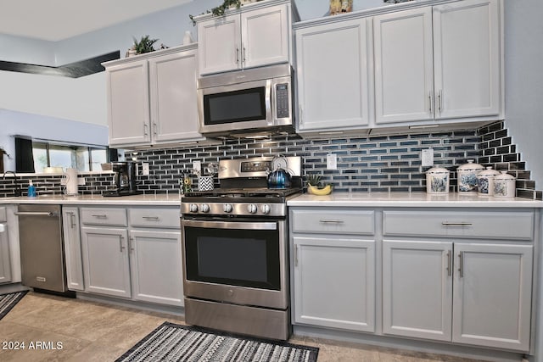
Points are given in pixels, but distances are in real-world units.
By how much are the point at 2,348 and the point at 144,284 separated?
86cm

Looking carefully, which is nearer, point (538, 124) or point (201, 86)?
point (538, 124)

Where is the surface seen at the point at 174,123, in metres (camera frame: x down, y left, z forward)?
(-0.50, 0.84, 2.42)

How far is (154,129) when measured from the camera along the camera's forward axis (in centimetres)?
248

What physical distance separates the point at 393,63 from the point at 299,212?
3.82 ft

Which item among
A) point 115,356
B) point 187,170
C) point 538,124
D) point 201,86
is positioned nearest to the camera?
point 538,124

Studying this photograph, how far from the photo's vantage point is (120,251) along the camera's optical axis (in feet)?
7.29

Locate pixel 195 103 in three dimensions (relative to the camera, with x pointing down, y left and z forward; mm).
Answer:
(-654, 636, 2354)

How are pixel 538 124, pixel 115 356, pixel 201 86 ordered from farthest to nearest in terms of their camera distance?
pixel 201 86, pixel 115 356, pixel 538 124

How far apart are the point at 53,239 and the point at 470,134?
345 cm

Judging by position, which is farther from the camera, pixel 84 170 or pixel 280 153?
pixel 84 170

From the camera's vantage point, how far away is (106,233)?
225cm

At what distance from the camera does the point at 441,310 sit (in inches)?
61.4

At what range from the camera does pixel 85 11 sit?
9.27 feet

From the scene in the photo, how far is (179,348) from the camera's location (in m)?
1.74

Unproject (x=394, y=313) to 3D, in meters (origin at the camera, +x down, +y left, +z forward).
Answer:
(0.77, -0.71, 1.63)

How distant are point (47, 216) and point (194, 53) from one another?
6.20ft

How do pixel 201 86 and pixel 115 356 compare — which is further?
pixel 201 86

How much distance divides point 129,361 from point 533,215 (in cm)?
230

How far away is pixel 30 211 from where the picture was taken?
251 centimetres

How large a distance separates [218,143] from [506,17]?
219 centimetres

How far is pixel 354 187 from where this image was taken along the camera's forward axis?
224 centimetres

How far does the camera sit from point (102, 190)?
9.90 ft
